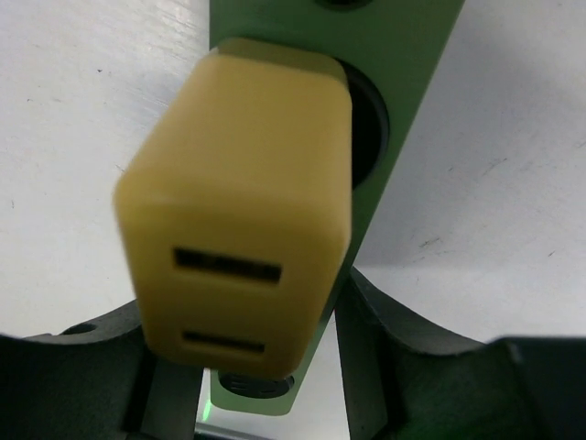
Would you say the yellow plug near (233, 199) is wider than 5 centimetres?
no

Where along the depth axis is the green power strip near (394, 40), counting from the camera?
6.7 centimetres

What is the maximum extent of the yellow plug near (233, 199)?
6.7 centimetres

